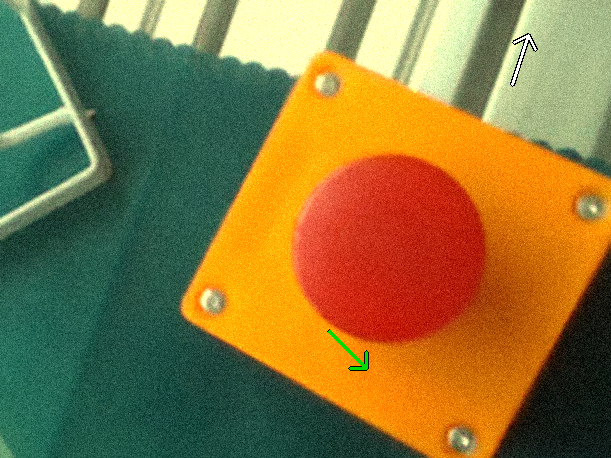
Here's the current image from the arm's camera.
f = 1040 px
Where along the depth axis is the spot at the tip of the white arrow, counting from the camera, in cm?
30.8 centimetres
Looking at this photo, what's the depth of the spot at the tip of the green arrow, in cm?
23.9 centimetres
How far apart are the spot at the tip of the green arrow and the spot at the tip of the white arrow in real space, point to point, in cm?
12.0 centimetres
